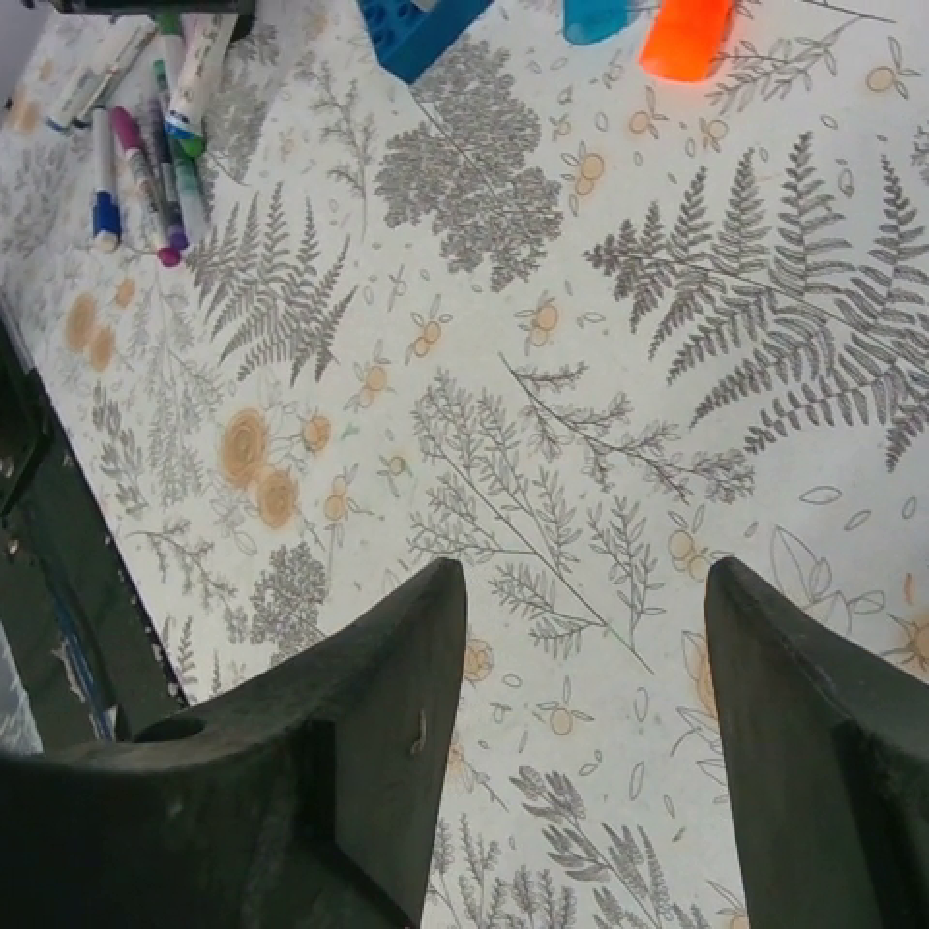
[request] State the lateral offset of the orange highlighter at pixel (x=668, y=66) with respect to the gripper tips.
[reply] The lateral shift required before the jaws line up with the orange highlighter at pixel (x=668, y=66) is 0.029 meters to the right.
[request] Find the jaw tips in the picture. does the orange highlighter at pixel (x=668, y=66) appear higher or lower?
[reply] The orange highlighter at pixel (x=668, y=66) is higher in the picture.
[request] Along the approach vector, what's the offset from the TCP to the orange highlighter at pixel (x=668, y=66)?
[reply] To be level with the orange highlighter at pixel (x=668, y=66), the gripper must still advance 0.222 meters.
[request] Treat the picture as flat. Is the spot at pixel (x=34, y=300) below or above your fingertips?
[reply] The spot at pixel (x=34, y=300) appears above the fingertips in the picture.
